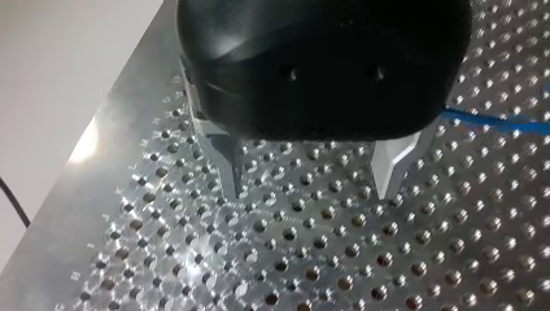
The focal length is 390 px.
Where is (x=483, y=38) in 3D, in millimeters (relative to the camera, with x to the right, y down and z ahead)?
(161, -103, 313)

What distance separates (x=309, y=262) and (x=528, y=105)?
0.632ft

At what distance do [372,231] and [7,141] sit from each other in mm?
299

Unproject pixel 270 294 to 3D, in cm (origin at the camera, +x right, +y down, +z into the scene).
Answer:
(-0.5, 7.7, 24.0)

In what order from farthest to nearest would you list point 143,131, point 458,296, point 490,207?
point 143,131 > point 490,207 > point 458,296

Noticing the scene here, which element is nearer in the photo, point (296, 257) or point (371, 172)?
point (296, 257)

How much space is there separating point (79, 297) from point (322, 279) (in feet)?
0.50

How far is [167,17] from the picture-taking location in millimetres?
352

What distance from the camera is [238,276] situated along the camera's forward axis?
245mm

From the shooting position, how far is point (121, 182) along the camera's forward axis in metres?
0.28

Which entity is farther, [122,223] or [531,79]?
[531,79]

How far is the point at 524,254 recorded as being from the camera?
23.8cm

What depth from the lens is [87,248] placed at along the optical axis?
26.1 centimetres

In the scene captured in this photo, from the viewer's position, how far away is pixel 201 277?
24.7 cm

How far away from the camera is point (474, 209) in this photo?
0.828 feet

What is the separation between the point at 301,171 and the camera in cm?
27.2

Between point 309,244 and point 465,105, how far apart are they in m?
0.15
